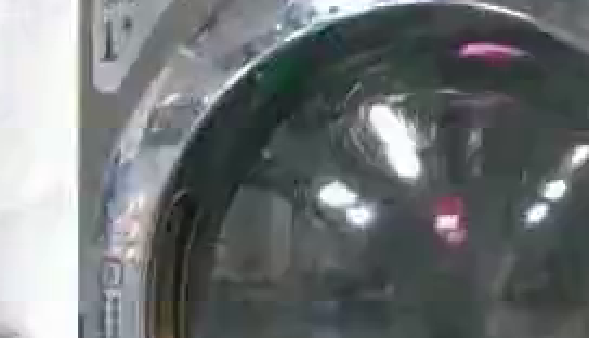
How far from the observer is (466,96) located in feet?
1.66

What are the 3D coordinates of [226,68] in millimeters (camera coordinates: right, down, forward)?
(-47, -73, 558)

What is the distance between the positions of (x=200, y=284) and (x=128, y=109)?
15.6 cm

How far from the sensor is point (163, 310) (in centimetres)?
58.4

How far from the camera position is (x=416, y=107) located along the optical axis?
526mm

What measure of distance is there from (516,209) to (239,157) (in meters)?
0.22

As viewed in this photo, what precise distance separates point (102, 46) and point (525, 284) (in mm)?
403

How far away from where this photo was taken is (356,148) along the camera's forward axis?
1.799 feet

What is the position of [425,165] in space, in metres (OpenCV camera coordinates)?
(0.096, -0.003, 0.521)

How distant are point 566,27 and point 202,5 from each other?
29.3 cm

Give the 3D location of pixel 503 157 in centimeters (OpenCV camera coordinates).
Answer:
(14.6, -0.9, 49.2)

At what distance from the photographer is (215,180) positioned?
582 millimetres

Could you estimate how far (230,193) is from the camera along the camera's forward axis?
598mm

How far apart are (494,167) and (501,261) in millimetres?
66

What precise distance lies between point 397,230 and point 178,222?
0.17m

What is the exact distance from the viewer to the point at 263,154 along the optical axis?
58.7 cm

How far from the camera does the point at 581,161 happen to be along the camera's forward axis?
46.3 cm

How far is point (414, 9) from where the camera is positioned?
1.613 ft
